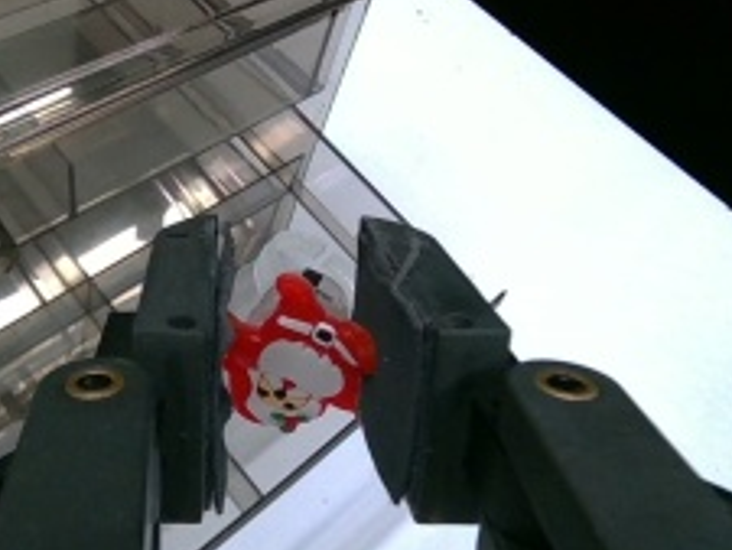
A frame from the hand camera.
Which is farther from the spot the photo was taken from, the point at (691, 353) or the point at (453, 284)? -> point at (691, 353)
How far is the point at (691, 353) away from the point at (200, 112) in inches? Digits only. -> 8.1
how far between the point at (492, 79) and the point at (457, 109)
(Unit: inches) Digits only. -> 1.2
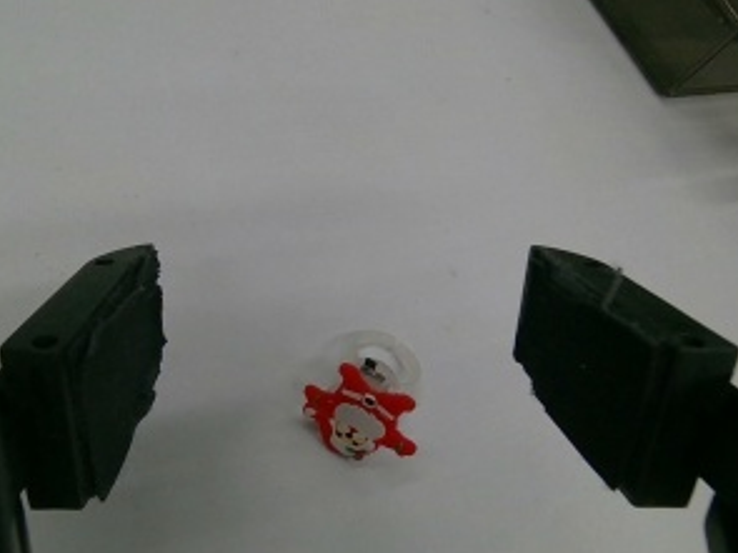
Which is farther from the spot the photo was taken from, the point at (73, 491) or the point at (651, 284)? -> point at (651, 284)
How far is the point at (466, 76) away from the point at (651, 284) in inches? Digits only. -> 4.1
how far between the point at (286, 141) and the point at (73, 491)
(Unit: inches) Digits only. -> 5.2
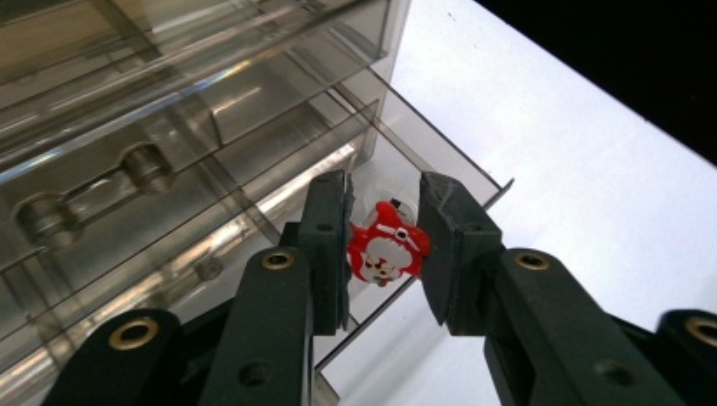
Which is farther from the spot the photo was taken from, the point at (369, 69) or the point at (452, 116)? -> point at (452, 116)
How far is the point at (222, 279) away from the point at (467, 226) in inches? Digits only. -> 4.9
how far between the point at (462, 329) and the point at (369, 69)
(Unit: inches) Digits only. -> 4.1
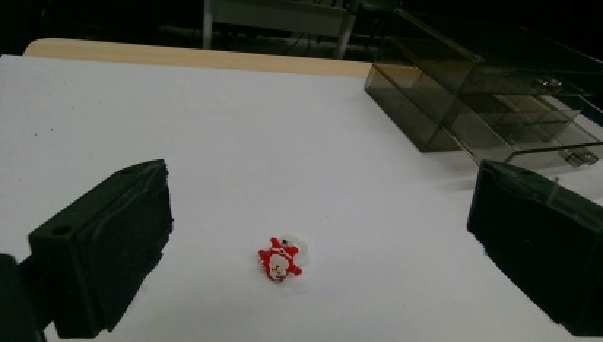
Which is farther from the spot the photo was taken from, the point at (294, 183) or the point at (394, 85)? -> point at (394, 85)
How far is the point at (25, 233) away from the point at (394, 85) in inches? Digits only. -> 13.9
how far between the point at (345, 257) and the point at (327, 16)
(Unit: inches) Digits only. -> 69.4
